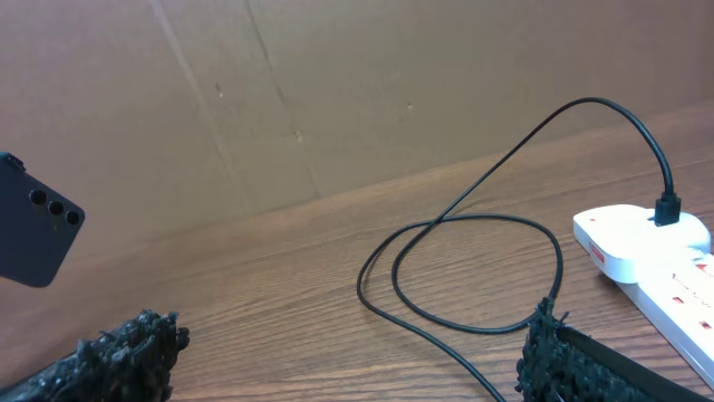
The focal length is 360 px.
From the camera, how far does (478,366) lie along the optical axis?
277 millimetres

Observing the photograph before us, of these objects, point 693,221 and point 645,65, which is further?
point 645,65

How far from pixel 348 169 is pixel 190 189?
0.999 ft

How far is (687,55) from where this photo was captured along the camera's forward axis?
1.689 feet

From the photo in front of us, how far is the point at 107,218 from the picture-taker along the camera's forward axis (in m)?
0.726

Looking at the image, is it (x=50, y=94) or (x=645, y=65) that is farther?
(x=50, y=94)

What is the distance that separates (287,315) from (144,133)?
45.5 centimetres

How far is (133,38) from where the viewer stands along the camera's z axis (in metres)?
0.572

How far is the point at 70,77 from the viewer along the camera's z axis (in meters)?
0.607

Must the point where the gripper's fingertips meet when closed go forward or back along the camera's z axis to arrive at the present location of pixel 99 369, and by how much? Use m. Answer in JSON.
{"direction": "back", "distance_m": 0.029}

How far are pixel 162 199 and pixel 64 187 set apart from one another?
199 mm

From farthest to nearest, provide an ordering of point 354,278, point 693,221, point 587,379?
point 354,278
point 693,221
point 587,379

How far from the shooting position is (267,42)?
559 mm

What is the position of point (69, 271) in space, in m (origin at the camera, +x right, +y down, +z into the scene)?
(-0.578, 0.147, 0.730)

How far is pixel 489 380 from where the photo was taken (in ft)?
0.869

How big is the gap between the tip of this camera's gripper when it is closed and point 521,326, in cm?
25.3

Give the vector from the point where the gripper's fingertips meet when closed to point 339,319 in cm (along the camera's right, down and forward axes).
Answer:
(-1.4, 8.8, 27.5)

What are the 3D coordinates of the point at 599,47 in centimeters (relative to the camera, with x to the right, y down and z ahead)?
(35.7, -22.1, 52.0)

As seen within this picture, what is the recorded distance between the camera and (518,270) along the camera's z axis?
1.153ft

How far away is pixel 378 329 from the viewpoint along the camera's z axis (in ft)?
1.119

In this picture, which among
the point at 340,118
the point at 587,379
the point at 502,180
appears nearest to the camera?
the point at 587,379

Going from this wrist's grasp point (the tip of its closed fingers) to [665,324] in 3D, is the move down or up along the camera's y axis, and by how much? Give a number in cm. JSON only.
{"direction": "down", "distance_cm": 5.1}

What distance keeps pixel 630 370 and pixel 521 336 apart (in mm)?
251

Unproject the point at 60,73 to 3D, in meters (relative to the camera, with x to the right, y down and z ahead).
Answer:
(-0.495, -0.214, 0.606)

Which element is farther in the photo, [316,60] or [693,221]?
[316,60]

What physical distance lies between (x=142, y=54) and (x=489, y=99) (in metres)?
0.561

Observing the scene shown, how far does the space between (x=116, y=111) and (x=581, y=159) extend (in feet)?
2.450
